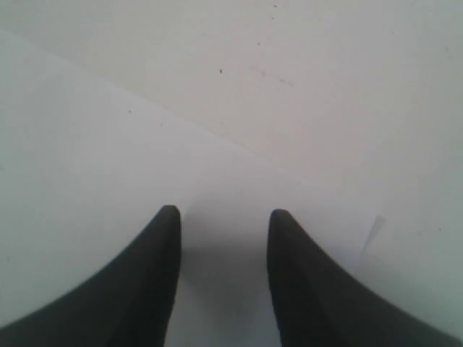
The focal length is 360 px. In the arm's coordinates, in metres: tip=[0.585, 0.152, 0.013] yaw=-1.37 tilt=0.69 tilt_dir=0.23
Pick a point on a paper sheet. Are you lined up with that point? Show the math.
Paper sheet: at (94, 157)
Where the gripper would land, going straight down: (229, 255)
Error right in the image ~ -0.055 m
Error up in the image ~ 0.038 m
Image right, in the arm's axes = (cos(yaw), sin(yaw)) = (cos(-1.37), sin(-1.37)) = (0.199, -0.980)
Image up, in the arm's axes = (-sin(yaw), cos(yaw)) = (0.980, 0.199)
Move = error right * image right + error up * image up = -0.055 * (0.199, -0.980) + 0.038 * (0.980, 0.199) = (0.026, 0.061) m
Goal = tip + move = (0.585, 0.152) + (0.026, 0.061) = (0.611, 0.213) m
Length of the move = sqrt(0.026**2 + 0.061**2) = 0.066 m
Lined up (within 0.02 m)? 0.066 >= 0.02, so no
